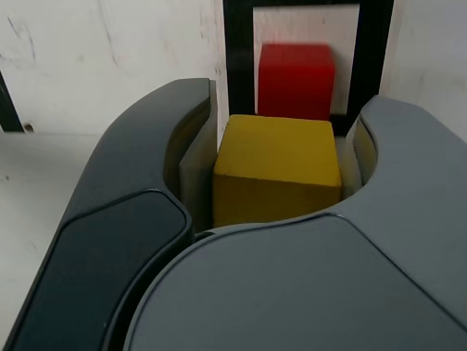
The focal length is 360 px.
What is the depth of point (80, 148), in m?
0.296
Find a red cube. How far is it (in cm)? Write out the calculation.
Location: (296, 72)
Edge pixels: (259, 78), (333, 83)
Size in pixels = sqrt((333 - 259)^2 + (83 - 78)^2) = 74 px
Actual size: about 3.7 cm
Distance from the camera = focal length * actual size / size in pixels = 360 * 3.7 / 74 = 18.0 cm
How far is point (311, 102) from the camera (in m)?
0.190
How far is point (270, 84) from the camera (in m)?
0.189
